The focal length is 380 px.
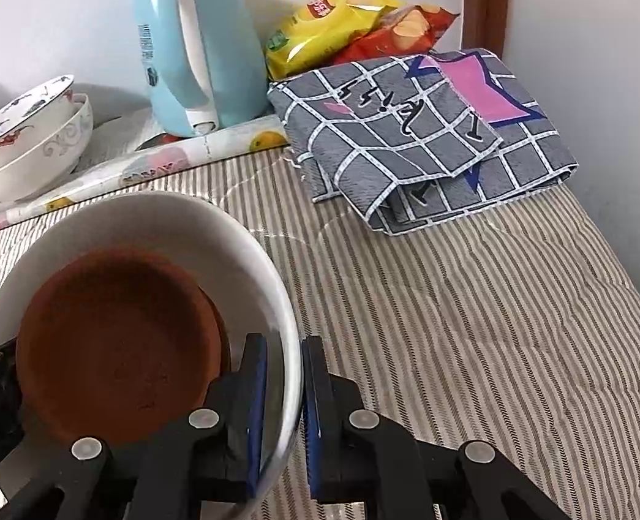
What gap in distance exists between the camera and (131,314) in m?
0.12

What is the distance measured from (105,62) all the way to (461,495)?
58.1 cm

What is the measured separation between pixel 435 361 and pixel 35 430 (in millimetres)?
229

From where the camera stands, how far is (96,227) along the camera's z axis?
12.2 cm

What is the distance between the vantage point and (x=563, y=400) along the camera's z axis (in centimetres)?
21.1

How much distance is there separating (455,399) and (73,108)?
0.51 metres

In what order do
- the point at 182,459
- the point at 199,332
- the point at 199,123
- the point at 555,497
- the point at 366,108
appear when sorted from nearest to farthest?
the point at 182,459, the point at 199,332, the point at 555,497, the point at 366,108, the point at 199,123

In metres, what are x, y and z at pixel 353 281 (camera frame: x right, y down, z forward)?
(0.025, 0.016, 0.282)

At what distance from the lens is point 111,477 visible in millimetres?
59

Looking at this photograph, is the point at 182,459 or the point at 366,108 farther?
the point at 366,108

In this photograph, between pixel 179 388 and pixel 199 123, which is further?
pixel 199 123

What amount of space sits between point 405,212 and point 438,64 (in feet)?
0.55

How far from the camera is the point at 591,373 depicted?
218 mm

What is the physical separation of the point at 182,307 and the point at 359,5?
0.41 metres

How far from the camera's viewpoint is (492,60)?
35.6 centimetres

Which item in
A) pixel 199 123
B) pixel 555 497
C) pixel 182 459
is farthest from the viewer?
pixel 199 123

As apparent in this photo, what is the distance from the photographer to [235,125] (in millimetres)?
389

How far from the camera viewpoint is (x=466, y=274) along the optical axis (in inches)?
10.95

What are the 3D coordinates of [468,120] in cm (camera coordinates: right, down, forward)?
(14.5, -13.2, 32.6)

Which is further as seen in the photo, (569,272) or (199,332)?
(569,272)

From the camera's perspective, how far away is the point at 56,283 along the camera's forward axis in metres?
0.11

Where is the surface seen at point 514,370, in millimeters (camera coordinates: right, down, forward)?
(136, 77, 230)

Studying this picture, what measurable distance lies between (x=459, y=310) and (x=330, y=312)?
0.09 meters
